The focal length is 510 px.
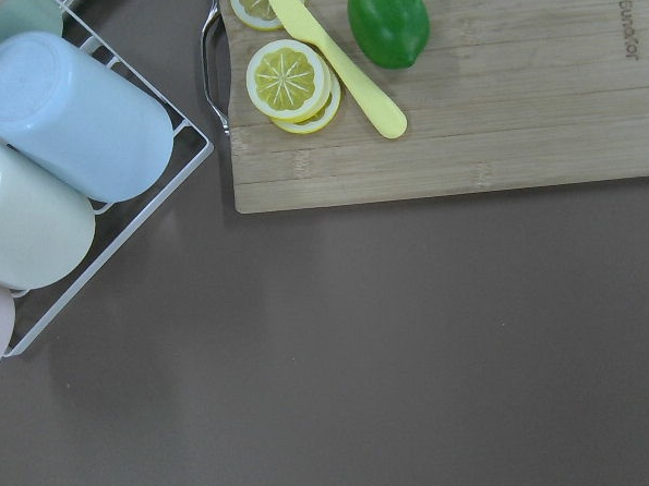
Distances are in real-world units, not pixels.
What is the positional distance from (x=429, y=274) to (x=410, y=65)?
6.01 inches

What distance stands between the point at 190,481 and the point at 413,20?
1.213ft

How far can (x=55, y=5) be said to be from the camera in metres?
0.341

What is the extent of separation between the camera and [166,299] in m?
0.392

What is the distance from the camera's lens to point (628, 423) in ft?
1.204

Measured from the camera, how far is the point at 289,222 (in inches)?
15.47

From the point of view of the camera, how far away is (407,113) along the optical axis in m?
0.381

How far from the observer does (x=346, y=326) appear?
0.384 meters

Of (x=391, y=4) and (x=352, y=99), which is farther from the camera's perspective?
(x=352, y=99)

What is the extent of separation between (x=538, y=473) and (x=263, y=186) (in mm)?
293

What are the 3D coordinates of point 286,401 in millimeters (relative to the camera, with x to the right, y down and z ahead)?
(-29, 120, 381)

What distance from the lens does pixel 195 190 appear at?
39.9cm

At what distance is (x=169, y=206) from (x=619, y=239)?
0.344 m

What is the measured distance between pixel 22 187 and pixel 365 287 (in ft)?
0.762

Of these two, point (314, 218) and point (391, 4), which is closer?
point (391, 4)

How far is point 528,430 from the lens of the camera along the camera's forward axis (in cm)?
37.0

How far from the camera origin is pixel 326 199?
1.248ft

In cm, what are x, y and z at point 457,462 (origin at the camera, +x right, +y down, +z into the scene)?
(9.8, 16.2, 37.1)

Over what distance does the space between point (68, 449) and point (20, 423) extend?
1.70 inches

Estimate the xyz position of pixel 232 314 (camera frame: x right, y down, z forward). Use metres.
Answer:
(-0.070, 0.055, 0.389)
